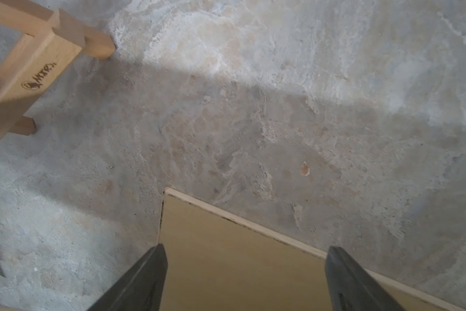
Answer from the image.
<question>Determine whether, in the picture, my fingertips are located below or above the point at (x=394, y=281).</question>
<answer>above</answer>
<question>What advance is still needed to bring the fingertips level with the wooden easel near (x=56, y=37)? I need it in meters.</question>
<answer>approximately 0.092 meters</answer>
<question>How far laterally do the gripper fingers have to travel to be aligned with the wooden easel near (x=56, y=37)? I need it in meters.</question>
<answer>0.132 meters to the left</answer>
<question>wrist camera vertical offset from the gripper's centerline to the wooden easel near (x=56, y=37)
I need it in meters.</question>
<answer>0.083 meters up</answer>
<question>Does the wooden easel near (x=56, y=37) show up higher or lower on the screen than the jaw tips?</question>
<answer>higher</answer>
